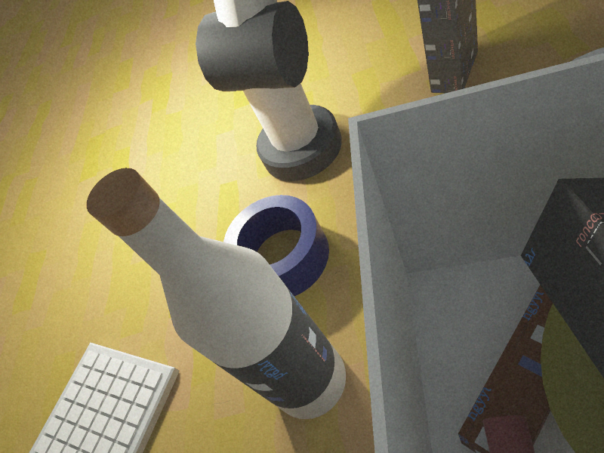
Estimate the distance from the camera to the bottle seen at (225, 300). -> approximately 0.282 m
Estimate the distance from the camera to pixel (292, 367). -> approximately 0.351 m
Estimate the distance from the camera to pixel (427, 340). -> approximately 0.441 m
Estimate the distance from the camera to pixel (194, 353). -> approximately 0.520 m
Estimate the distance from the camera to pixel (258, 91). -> approximately 0.523 m
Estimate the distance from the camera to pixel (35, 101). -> approximately 0.990 m
